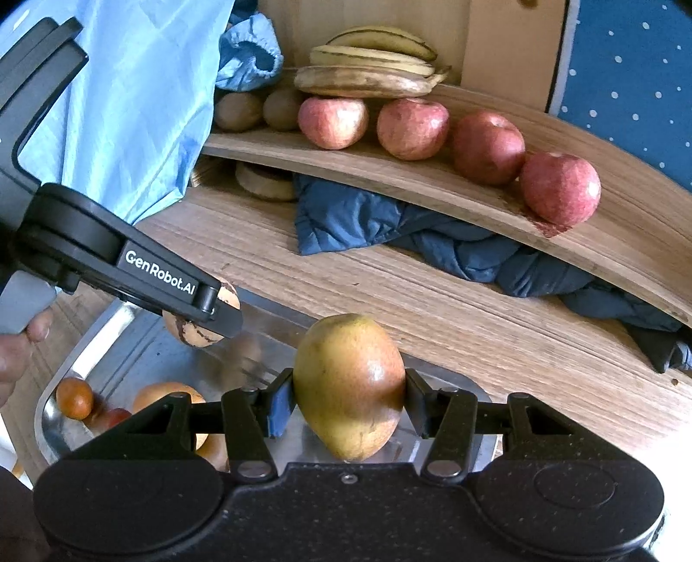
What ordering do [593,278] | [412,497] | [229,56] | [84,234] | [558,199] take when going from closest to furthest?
[412,497] < [84,234] < [558,199] < [593,278] < [229,56]

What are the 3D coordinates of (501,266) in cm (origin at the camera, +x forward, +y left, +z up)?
(25.6, -13.0, 2.9)

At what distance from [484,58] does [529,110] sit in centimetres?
6.6

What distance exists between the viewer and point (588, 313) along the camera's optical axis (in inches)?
9.27

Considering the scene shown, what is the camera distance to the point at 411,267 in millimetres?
279

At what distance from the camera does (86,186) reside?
24.5 centimetres

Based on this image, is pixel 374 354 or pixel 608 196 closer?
pixel 374 354

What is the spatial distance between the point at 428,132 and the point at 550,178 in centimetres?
10.6

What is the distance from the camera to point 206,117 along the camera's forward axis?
29.2cm

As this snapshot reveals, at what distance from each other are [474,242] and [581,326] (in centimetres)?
12.6

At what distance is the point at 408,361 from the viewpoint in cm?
20.0

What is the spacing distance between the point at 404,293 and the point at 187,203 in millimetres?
282

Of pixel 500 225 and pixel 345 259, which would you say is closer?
pixel 500 225

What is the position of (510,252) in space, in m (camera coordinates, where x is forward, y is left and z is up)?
(0.247, -0.135, 0.040)

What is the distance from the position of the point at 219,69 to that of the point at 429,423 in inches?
15.57

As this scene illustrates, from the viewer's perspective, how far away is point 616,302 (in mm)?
217

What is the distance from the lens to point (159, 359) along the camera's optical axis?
8.24 inches

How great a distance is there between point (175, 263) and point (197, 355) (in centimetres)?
12.8

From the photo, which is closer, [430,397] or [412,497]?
[412,497]

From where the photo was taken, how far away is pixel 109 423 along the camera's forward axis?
0.157m

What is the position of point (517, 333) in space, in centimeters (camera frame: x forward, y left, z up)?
(23.2, -13.3, -2.7)

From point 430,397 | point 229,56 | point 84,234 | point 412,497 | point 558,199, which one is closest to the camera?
point 412,497

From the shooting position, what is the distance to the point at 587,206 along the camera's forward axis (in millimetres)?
188
